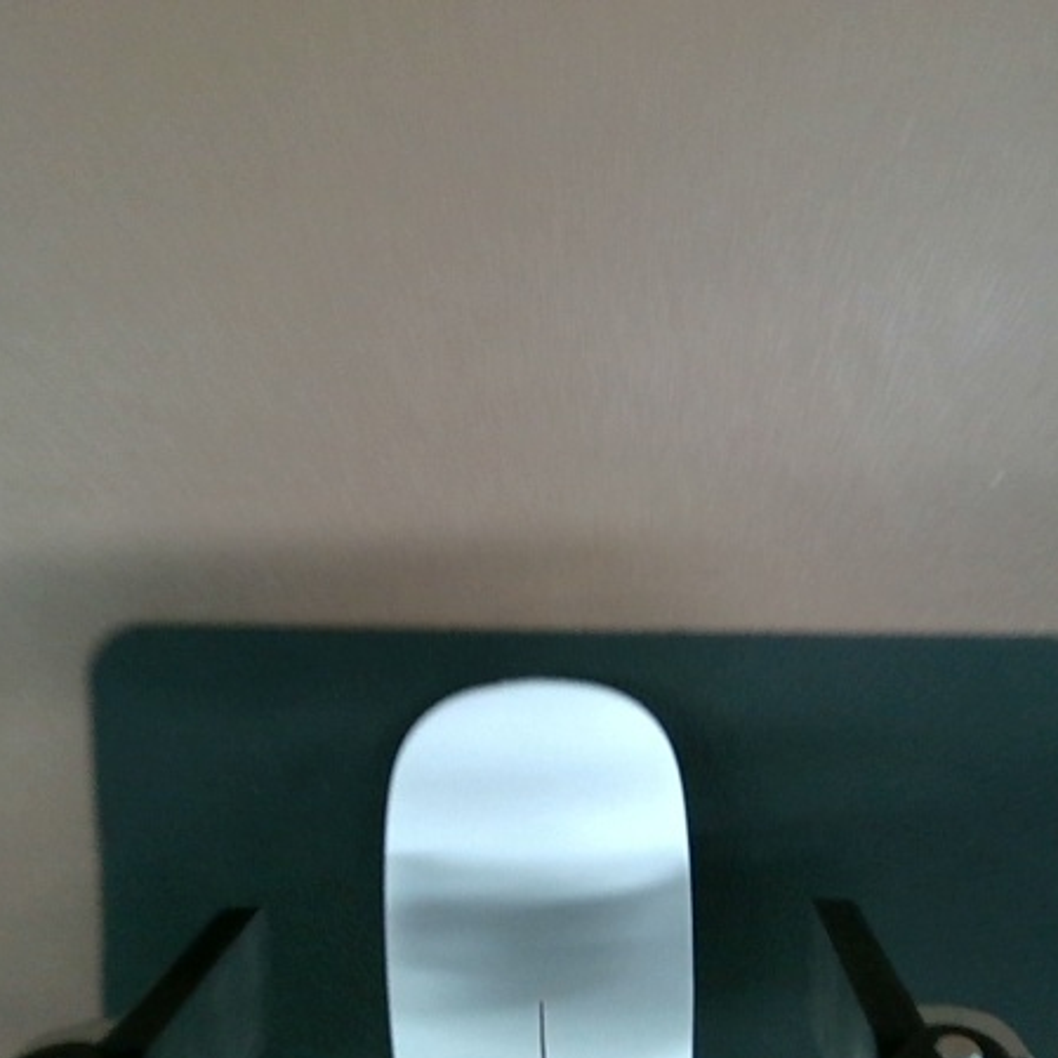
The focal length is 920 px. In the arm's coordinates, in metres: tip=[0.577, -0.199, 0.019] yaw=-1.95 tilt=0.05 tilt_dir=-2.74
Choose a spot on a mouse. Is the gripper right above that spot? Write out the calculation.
Mouse: pixel (540, 908)
Spot straight below the gripper: (544, 901)
Offset right in the image ≈ -0.001 m
Offset up in the image ≈ -0.001 m
Image right, in the arm's axes = (cos(yaw), sin(yaw)) = (cos(-1.95), sin(-1.95)) = (-0.370, -0.929)
Image up, in the arm's axes = (-sin(yaw), cos(yaw)) = (0.929, -0.370)
Move = offset right × image right + offset up × image up = -0.001 × (-0.370, -0.929) + (-0.001) × (0.929, -0.370) = (-0.001, 0.001) m
New position = tip + move = (0.577, -0.199) + (-0.001, 0.001) = (0.576, -0.198) m
Distance to move = √((-0.001)² + 0.001²) = 0.001 m
Lined up (within 0.02 m)? 0.001 < 0.02, so yes
